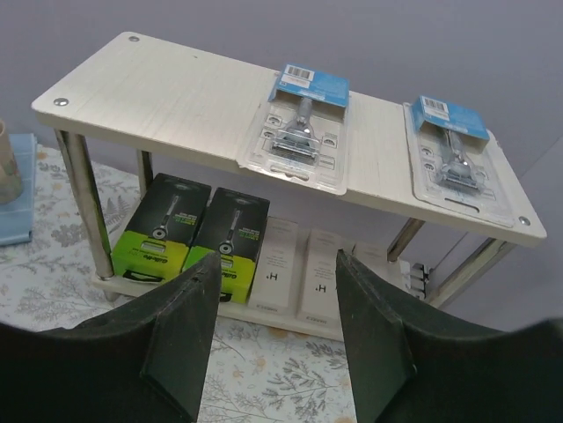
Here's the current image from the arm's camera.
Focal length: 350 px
[INFO] fingertips to the silver leg at pixel (71, 143) along approach axis: 187 mm
[INFO] the silver leg at pixel (71, 143) horizontal offset from tool tip: 205 mm to the left
